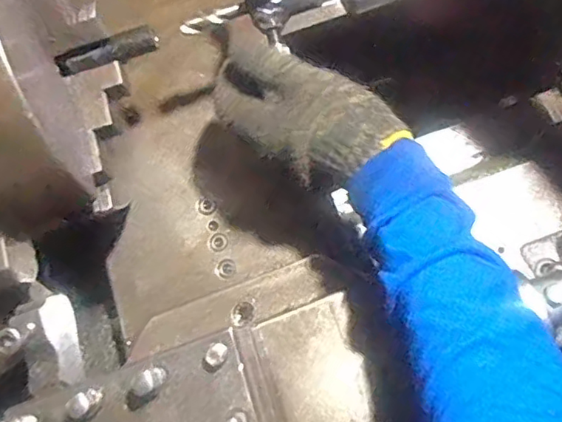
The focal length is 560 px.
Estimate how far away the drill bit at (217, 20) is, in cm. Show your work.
Edge pixels: (179, 31), (245, 7)
Real span ~ 5.4 cm
Span in pixels = sqrt((245 - 179)**2 + (31 - 7)**2) = 70 px
Depth = focal length * real span / span in pixels = 560 * 5.4 / 70 = 43.2 cm
